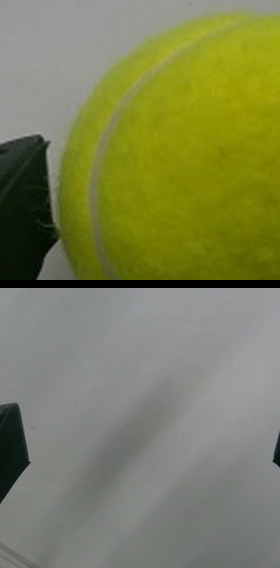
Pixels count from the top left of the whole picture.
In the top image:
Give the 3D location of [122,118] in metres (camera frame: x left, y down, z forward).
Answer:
(0.002, -0.003, 0.070)

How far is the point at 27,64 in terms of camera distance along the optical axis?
6.37 inches

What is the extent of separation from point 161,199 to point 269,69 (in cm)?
2.3

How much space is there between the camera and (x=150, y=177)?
0.221 feet

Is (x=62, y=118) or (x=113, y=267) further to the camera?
(x=62, y=118)

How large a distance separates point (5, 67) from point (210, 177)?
0.380 feet

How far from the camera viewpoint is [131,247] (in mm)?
70

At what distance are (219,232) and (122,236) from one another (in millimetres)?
16

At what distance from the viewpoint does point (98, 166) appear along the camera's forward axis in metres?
0.069

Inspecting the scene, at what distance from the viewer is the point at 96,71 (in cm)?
15.8

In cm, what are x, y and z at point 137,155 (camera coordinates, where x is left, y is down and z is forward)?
(0.0, 0.2, 6.9)

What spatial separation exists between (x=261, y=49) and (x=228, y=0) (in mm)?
117

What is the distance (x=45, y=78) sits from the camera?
0.158 metres

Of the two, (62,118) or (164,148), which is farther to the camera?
(62,118)

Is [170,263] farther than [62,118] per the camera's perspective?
No

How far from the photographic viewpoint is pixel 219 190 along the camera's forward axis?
0.063m

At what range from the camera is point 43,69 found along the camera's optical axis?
160 millimetres

